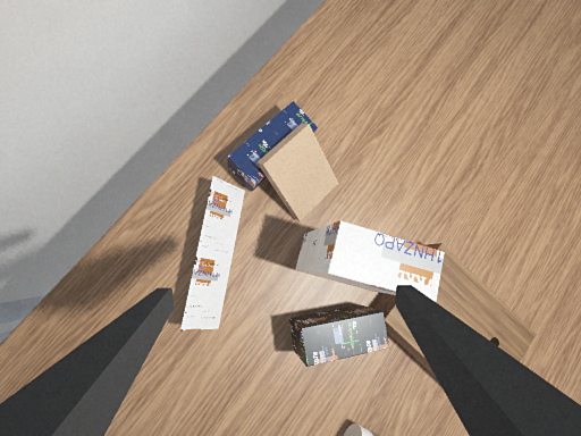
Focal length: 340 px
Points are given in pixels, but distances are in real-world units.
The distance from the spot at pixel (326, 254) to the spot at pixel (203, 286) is 0.14m.
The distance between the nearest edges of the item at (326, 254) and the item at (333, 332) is 0.02m.
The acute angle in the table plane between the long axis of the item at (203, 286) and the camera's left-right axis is 81°.
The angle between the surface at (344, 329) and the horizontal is 0°.
